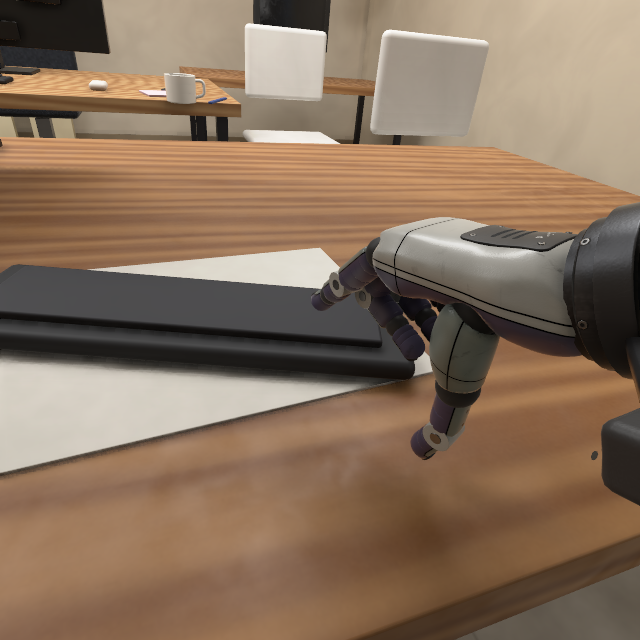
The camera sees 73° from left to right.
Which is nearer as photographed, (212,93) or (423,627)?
(423,627)

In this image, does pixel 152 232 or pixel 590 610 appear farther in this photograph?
pixel 590 610

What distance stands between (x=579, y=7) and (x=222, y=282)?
2.671 meters

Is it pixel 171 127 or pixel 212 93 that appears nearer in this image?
pixel 212 93

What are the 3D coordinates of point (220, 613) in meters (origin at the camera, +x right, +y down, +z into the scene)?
(-0.045, 0.134, 0.199)

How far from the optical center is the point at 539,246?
0.563 feet

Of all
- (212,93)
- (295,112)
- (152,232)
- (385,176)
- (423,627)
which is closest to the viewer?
(423,627)

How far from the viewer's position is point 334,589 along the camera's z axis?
0.211 metres

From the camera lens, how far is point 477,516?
0.825 feet

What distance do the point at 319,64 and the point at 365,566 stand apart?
2.756 metres

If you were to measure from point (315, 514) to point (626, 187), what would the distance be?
7.837ft

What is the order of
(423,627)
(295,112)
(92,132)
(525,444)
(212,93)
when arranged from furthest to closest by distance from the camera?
1. (295,112)
2. (92,132)
3. (212,93)
4. (525,444)
5. (423,627)

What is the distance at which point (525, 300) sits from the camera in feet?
0.547

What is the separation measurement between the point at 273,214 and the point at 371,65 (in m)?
4.226

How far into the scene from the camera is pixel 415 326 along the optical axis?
1.384 feet

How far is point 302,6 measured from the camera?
3.040 metres

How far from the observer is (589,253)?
153mm

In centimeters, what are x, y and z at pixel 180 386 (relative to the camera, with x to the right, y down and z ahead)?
(-10.2, 4.9, 31.9)

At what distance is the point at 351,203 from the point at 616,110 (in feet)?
6.571

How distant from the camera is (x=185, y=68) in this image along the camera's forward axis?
125.82 inches

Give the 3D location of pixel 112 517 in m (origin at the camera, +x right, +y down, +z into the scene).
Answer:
(-0.111, 0.106, 0.233)

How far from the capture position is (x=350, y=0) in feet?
13.178

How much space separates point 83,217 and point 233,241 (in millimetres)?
214
